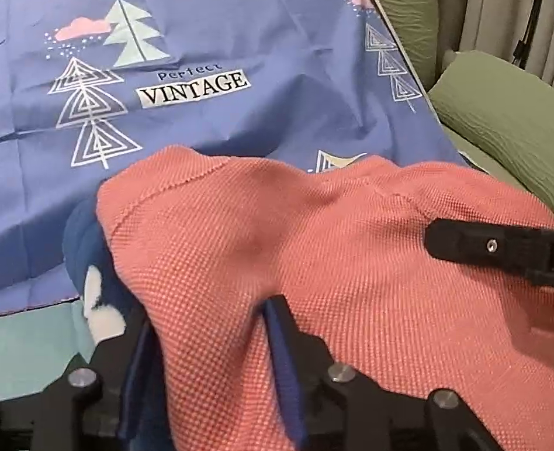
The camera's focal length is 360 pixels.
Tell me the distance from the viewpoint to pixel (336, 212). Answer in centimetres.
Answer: 16.7 centimeters
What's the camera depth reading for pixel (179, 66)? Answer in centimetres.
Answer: 47.5 centimeters
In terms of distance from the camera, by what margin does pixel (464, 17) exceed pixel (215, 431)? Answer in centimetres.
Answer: 84.0 centimeters
